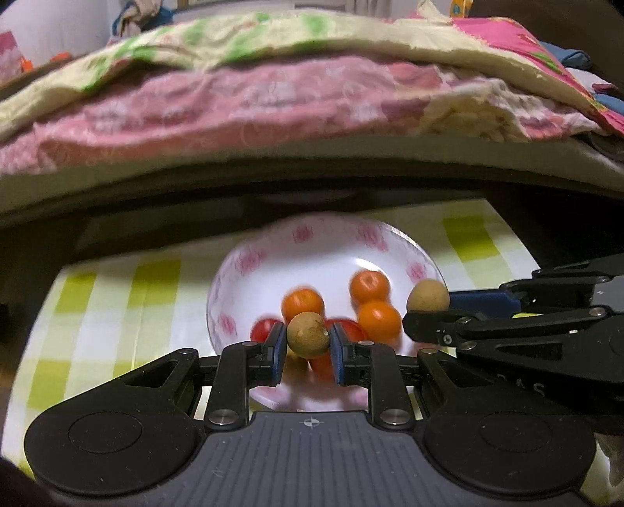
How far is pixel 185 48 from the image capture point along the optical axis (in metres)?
0.224

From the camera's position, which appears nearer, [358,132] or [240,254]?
[358,132]

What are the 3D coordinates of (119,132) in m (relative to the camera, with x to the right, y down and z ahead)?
(-0.174, -0.119, 0.203)

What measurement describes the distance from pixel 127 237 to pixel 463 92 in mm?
371

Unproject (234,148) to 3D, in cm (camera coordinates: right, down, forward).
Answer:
(-6.2, -9.2, 21.6)

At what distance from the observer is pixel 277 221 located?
0.950 ft

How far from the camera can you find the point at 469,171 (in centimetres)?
27.5

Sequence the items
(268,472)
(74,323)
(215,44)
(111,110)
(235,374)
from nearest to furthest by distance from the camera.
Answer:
(268,472) < (235,374) < (111,110) < (74,323) < (215,44)

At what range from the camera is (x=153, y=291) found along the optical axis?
25.3 centimetres

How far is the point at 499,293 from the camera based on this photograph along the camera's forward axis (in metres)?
0.138

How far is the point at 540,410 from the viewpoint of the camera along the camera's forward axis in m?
0.049

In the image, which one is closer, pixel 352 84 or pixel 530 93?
pixel 352 84

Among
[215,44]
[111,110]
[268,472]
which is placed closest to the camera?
[268,472]

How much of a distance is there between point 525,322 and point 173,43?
364mm

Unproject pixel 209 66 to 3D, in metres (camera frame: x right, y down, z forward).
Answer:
(-0.102, -0.196, 0.229)

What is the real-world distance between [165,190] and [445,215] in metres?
0.292

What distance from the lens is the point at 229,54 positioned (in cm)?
23.3

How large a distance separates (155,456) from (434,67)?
0.346 m

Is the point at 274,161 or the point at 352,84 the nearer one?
the point at 352,84

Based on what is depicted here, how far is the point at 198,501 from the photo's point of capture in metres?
0.035

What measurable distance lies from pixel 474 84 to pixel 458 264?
0.180 metres

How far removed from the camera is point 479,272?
258 mm

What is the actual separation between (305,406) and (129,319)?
182 millimetres
